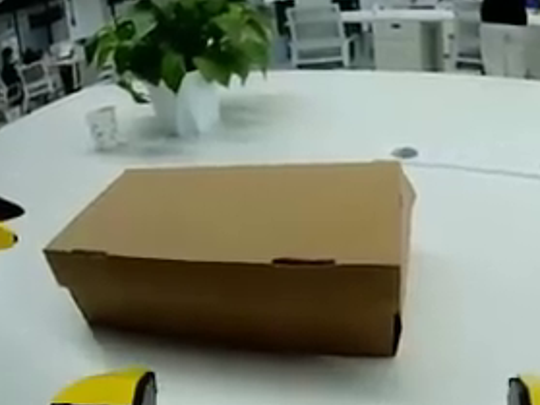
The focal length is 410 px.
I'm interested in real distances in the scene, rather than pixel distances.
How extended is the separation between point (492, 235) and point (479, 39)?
9.370 feet

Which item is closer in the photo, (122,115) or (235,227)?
(235,227)

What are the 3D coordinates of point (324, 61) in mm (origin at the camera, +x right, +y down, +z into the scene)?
(442, -1202, 3317)

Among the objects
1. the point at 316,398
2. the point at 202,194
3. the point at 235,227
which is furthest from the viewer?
the point at 202,194

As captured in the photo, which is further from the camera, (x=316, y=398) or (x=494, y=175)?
(x=494, y=175)

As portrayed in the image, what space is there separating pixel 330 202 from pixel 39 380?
302mm

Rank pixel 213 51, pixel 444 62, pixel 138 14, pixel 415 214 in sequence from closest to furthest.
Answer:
pixel 415 214 → pixel 138 14 → pixel 213 51 → pixel 444 62

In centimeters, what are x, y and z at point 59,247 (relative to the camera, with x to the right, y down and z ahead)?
(-18.4, 3.9, 32.2)

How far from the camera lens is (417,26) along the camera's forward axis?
2845 mm

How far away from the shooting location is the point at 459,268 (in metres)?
0.347

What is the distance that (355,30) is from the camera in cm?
335.0

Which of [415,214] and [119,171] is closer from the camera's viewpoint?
[415,214]

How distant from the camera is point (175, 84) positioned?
0.667m

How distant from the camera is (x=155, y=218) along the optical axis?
0.339m

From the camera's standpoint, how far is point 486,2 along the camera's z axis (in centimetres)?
227.5

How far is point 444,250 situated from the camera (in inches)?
14.73

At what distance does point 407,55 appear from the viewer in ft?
9.763

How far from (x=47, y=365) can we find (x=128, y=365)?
0.293 ft

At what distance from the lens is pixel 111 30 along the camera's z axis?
0.715 m

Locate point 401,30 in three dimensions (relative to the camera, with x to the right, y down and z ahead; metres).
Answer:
(1.009, -1.364, 2.905)

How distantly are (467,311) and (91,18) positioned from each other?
6.894m

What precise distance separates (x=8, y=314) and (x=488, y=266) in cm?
51.0

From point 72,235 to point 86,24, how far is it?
666.1cm
